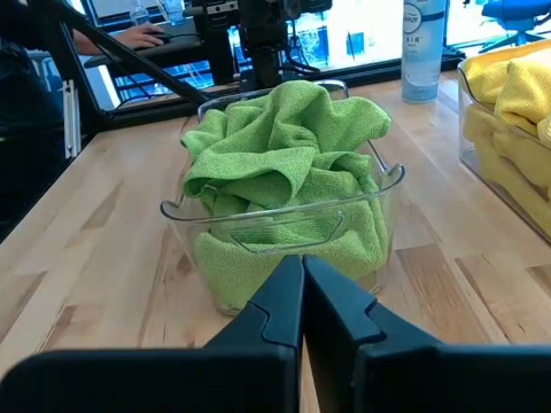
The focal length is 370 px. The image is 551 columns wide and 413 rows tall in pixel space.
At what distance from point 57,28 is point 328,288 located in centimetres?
79.2

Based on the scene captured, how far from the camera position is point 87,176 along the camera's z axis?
58.7 centimetres

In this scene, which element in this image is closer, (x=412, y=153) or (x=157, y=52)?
(x=412, y=153)

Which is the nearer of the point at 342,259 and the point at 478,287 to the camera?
the point at 342,259

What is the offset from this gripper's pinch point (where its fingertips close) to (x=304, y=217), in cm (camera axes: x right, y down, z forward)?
(1.2, -1.1, 15.3)

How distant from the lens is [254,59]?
26.91 inches

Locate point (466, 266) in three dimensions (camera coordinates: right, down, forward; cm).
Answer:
(15.9, 5.0, 31.2)

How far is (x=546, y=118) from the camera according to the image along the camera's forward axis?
285 millimetres

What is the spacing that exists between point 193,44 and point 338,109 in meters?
0.921

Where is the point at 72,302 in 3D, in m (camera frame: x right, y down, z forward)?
(-0.194, 0.092, 0.350)

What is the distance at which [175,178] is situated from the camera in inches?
20.94

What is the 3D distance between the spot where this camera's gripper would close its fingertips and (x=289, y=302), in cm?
3.5

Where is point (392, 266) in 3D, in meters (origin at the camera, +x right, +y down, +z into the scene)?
(0.101, 0.052, 0.325)

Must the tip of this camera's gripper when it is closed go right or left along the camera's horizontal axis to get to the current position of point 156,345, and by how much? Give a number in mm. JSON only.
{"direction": "left", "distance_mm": 103}

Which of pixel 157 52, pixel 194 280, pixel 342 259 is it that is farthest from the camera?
pixel 157 52

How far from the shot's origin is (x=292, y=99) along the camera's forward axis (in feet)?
1.147

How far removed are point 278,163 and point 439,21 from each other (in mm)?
425

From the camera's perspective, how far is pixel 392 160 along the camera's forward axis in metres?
0.476

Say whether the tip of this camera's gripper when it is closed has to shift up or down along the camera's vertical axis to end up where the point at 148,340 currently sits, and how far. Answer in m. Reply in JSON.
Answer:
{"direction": "down", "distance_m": 0.089}

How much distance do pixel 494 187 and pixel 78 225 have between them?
0.485 metres

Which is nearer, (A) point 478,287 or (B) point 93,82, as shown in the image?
(A) point 478,287

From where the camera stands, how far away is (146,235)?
0.422 meters

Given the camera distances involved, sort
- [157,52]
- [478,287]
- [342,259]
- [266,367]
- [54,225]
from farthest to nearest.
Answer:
[157,52] → [54,225] → [478,287] → [342,259] → [266,367]

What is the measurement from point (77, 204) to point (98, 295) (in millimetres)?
212

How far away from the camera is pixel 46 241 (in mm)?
446

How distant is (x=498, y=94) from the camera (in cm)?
32.6

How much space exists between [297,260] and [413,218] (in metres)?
0.304
